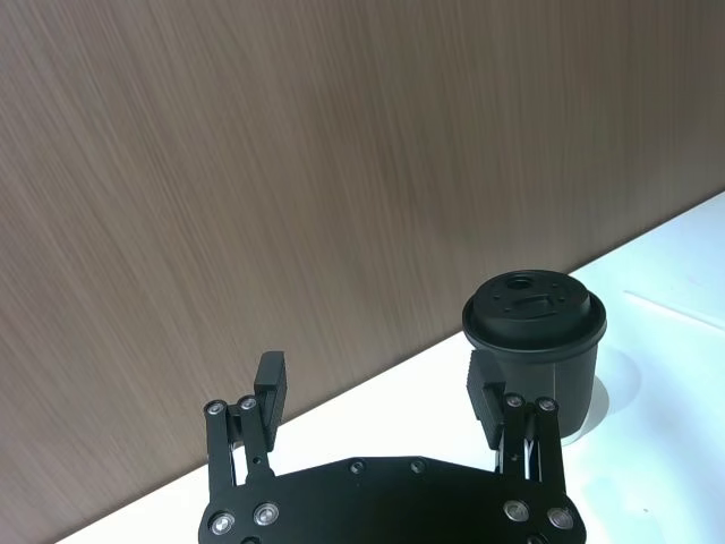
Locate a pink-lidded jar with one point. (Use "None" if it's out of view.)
None
Where in the image do you see the cup, and how far from the camera (in centimeters)? (Use "None" if it's out of view.)
(x=532, y=340), 26.8 centimeters
